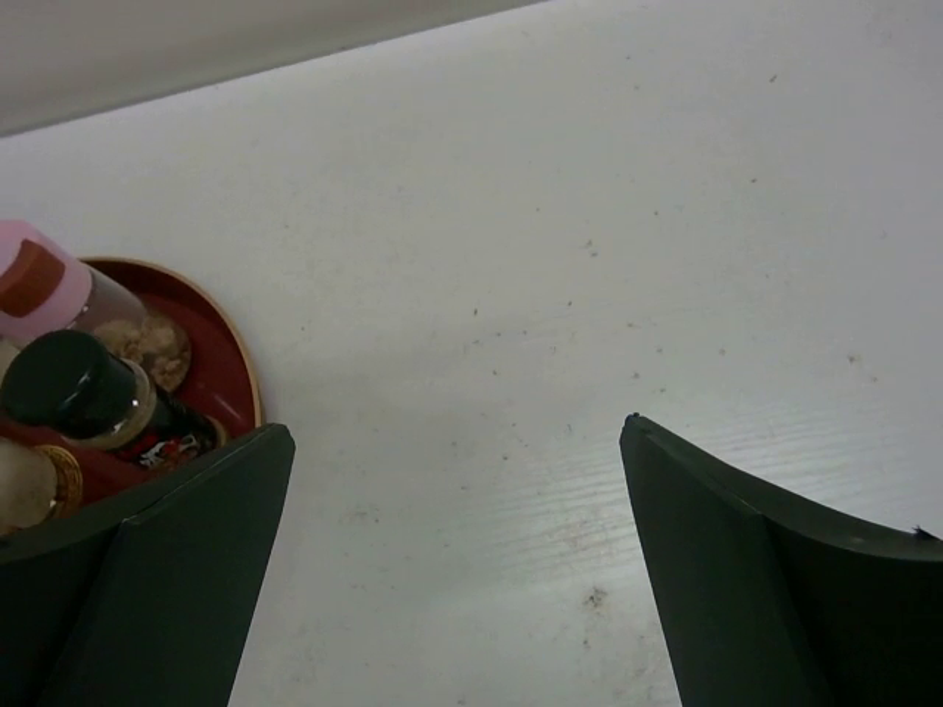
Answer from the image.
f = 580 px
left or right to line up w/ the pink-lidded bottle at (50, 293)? I'm going with left.
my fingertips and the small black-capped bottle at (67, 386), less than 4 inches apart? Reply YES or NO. NO.
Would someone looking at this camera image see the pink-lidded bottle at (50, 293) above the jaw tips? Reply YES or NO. YES.
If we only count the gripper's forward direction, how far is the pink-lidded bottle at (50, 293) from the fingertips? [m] 0.105 metres from the fingertips.
